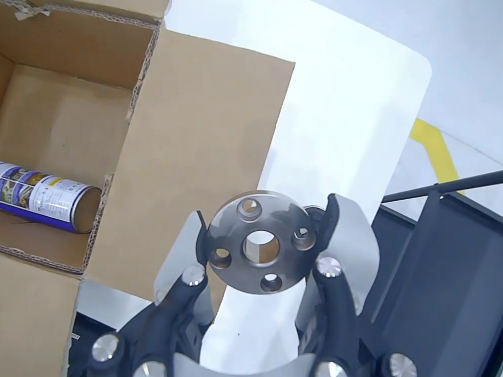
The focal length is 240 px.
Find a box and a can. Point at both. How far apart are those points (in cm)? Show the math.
Box: at (61, 71), depth ~ 34.3 cm
Can: at (52, 200), depth ~ 28.9 cm
Difference in the image plane ~ 20.2 cm
Depth difference = 34.3 - 28.9 = 5.4 cm
Distance = sqrt(difference in the image plane**2 + depth difference**2) = sqrt(20.2**2 + 5.4**2) = 20.9 cm
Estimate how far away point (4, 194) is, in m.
0.287
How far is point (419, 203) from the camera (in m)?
0.991
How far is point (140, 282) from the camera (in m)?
0.203
